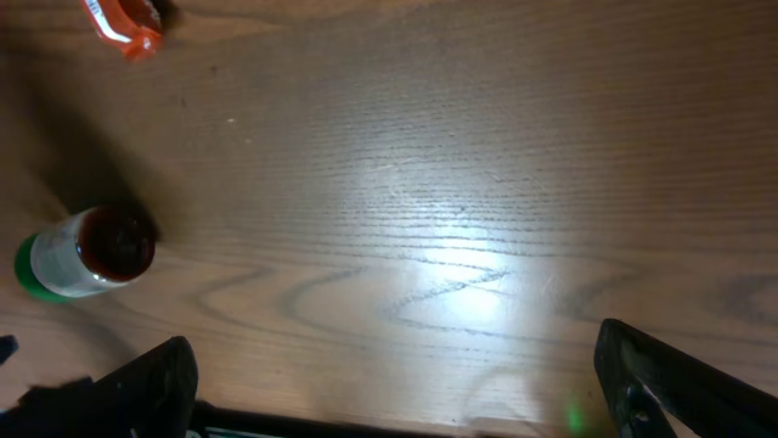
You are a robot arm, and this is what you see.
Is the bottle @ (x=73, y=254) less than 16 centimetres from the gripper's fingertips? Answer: no
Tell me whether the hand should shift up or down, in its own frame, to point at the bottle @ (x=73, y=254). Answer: down
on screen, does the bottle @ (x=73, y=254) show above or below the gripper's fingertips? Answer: above
